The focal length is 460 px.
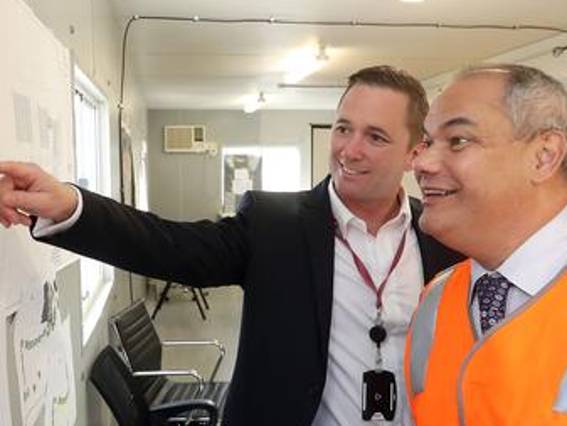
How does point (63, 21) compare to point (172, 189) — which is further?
point (172, 189)

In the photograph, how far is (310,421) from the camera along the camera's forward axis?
1.20 meters

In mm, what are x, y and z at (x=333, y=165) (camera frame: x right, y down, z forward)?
(136, -142, 1410)

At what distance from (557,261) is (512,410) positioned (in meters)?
0.28

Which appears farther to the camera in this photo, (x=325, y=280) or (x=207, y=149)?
(x=207, y=149)

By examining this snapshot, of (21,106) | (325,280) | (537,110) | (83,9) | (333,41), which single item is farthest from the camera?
(333,41)

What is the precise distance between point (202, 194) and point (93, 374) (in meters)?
6.69

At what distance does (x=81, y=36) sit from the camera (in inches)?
66.4

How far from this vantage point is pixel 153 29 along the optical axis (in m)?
3.64

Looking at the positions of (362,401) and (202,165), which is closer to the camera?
(362,401)

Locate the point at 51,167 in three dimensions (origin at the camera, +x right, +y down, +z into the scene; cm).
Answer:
(-53, -10, 97)

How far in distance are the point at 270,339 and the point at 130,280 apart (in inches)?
124

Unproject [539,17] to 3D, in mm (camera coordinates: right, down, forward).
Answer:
(1981, -1572, 4062)

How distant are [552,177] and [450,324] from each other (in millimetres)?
345

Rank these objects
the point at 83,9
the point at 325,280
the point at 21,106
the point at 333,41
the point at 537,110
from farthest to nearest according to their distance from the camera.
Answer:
the point at 333,41 > the point at 83,9 > the point at 325,280 > the point at 537,110 > the point at 21,106

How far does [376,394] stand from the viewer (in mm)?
1252

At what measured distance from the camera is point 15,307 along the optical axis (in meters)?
0.78

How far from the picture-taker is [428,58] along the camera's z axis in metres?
5.38

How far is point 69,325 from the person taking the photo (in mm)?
1331

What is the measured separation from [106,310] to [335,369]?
1.66 meters

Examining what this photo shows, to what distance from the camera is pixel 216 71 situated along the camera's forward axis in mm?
5375

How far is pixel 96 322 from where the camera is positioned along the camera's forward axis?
2125 mm

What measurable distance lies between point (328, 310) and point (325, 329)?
1.8 inches
